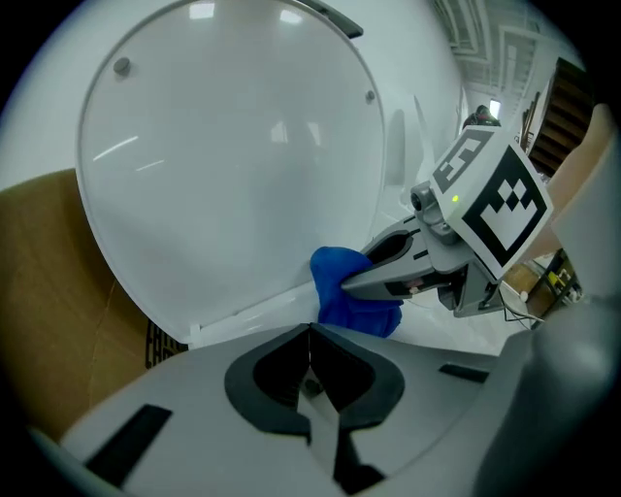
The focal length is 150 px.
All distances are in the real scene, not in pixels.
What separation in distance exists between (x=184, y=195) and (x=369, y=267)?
0.192 m

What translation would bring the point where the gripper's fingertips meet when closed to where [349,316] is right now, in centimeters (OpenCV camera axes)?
(3.8, 2.5, 4.7)

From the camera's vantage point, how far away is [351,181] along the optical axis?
0.695 ft

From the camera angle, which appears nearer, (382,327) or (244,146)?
(244,146)

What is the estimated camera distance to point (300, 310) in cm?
20.9

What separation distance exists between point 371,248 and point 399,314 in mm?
93

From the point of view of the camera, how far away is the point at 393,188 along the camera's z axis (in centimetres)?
62.9

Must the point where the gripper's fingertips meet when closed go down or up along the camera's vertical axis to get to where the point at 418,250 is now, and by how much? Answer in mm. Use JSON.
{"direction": "up", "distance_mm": 51}

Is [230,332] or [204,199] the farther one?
[230,332]

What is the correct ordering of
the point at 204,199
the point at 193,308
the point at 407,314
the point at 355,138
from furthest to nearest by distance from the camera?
the point at 407,314 > the point at 355,138 > the point at 193,308 > the point at 204,199

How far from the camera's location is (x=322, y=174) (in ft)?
0.604

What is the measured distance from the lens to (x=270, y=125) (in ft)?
0.413

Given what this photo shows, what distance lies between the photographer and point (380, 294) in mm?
130

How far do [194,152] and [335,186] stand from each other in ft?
0.575

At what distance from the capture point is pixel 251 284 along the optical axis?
0.181 metres

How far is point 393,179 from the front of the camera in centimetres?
61.6

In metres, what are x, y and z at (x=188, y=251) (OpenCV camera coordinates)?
(-0.120, 0.003, 0.122)

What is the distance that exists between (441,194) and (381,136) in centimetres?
20.5

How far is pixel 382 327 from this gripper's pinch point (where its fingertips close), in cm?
10.3

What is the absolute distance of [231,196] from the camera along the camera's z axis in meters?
0.133

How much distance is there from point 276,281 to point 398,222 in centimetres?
17.9

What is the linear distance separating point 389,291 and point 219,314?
0.202m

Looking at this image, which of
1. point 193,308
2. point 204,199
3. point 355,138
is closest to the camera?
point 204,199

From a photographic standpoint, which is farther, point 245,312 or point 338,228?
point 338,228

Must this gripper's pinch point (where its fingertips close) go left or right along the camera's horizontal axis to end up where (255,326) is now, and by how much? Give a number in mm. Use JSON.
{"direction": "left", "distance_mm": 80}

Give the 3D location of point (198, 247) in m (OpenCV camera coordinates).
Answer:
(-0.112, -0.002, 0.128)

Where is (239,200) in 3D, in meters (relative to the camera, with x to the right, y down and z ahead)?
(-0.072, -0.050, 0.139)
